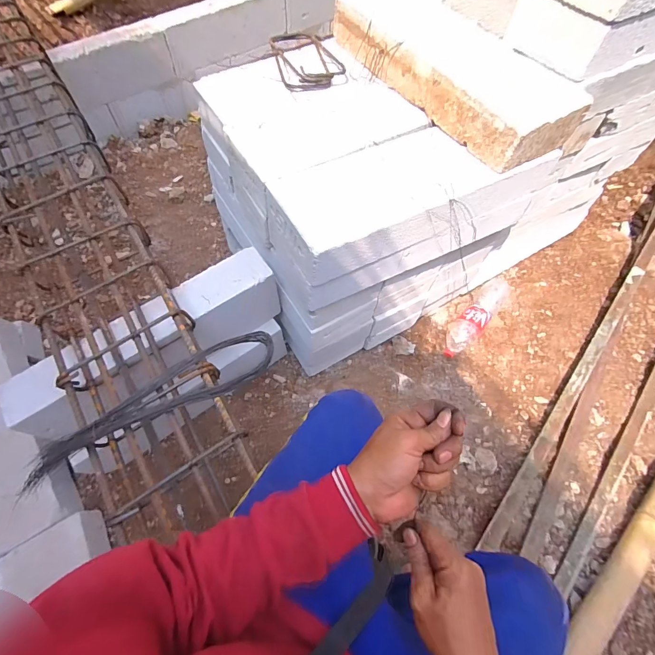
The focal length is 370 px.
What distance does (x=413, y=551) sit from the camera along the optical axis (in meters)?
0.397

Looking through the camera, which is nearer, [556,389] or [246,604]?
[246,604]

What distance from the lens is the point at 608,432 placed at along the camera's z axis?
1.113 meters

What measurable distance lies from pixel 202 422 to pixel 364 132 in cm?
87.4

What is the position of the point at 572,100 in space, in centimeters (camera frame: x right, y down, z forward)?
(44.1, -41.1, 68.1)

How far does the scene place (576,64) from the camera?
0.689 m

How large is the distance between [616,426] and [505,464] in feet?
1.111

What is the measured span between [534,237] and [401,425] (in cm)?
114.5

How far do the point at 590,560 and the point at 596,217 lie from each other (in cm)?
132.2

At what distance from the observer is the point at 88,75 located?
1312 mm

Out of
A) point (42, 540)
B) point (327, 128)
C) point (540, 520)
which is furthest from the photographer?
point (540, 520)

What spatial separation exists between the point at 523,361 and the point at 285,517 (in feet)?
3.596

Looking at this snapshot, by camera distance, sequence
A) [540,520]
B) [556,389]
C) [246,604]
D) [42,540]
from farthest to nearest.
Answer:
[556,389] → [540,520] → [42,540] → [246,604]

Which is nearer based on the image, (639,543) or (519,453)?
(639,543)

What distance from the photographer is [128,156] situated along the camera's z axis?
4.987 ft

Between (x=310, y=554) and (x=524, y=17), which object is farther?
(x=524, y=17)

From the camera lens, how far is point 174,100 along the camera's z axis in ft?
5.197

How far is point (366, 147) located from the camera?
748 millimetres

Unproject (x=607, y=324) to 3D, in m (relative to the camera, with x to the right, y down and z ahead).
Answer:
(0.853, -0.014, 1.191)

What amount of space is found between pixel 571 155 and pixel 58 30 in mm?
2039

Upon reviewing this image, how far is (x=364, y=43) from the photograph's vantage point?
82.5 cm

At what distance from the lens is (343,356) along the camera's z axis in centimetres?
115.8

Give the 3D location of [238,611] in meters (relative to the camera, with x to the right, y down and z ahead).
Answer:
(-0.079, 0.248, 0.335)
